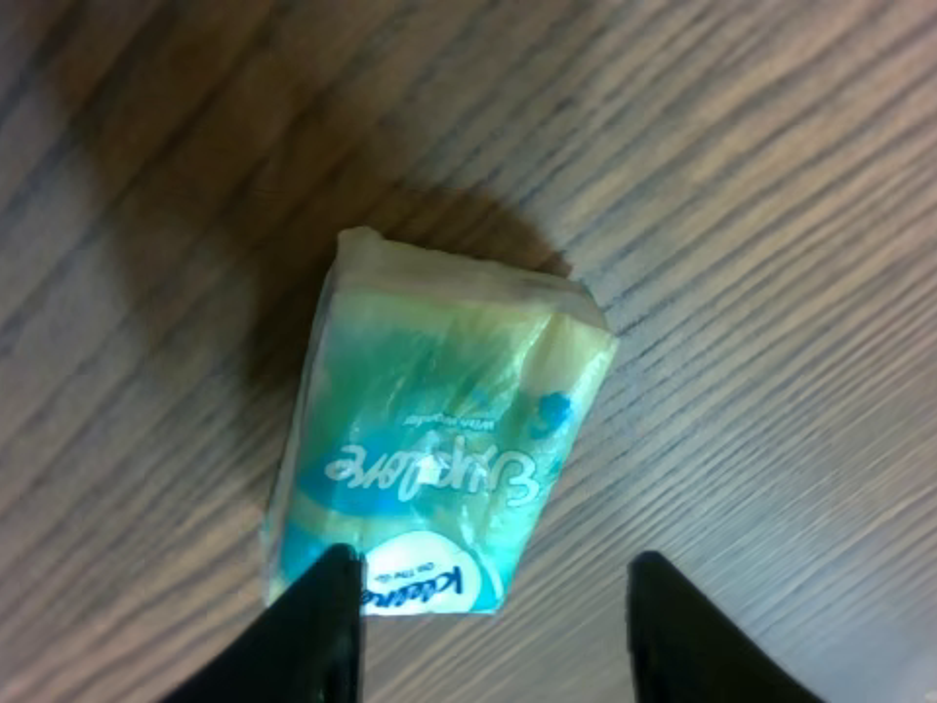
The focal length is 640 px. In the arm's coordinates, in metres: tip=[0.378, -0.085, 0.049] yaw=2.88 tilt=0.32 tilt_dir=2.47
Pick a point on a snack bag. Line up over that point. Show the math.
Snack bag: at (461, 352)
Spot straight below the gripper: (473, 470)
Gap right in the picture: about -0.002 m
Gap up in the picture: about 0.025 m
Picture right, in the arm's axes = (cos(yaw), sin(yaw)) = (cos(2.88), sin(2.88)) = (-0.966, 0.259)
Picture up, in the arm's axes = (-sin(yaw), cos(yaw)) = (-0.259, -0.966)
Move = gap right * picture right + gap up * picture up = -0.002 * (-0.966, 0.259) + 0.025 * (-0.259, -0.966) = (-0.005, -0.025) m
New position = tip + move = (0.378, -0.085) + (-0.005, -0.025) = (0.373, -0.110) m
Distance to move = sqrt((-0.005)^2 + (-0.025)^2) = 0.025 m
Already lined up (within 0.02 m)? 0.025 >= 0.02, so no
